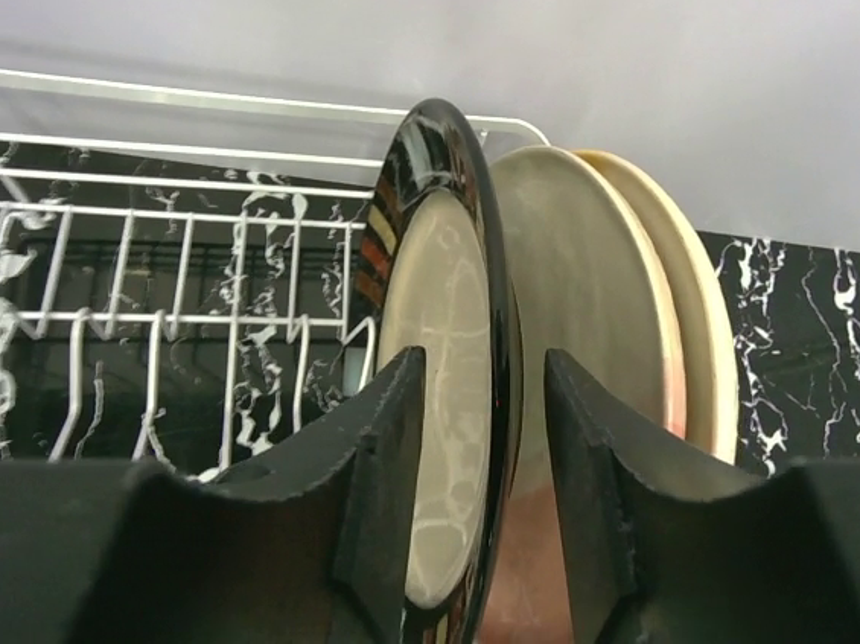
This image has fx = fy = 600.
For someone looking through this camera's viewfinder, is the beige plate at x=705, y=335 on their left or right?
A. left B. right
B
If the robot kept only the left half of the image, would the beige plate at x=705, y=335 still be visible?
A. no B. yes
A
